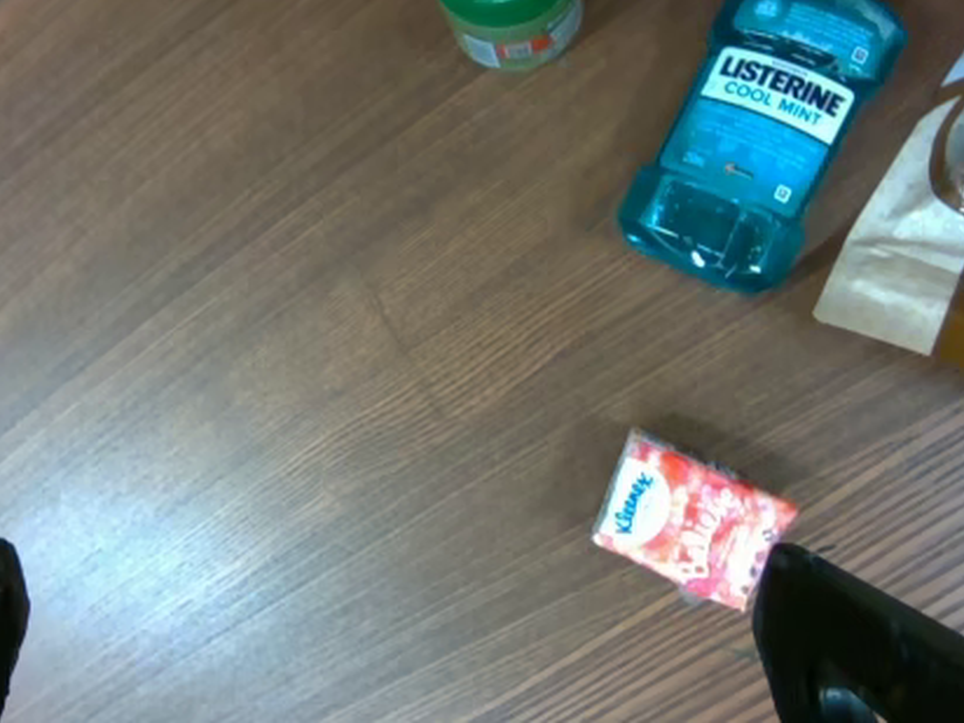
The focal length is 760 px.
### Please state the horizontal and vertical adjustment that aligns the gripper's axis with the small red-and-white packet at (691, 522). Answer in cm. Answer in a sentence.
To line the gripper up with the small red-and-white packet at (691, 522) in its own frame, it should move 12.7 cm right and 15.0 cm down.

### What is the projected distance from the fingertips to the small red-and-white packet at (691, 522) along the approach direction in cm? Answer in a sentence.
The forward distance from the fingertips along the tool axis to the small red-and-white packet at (691, 522) is 18.3 cm.

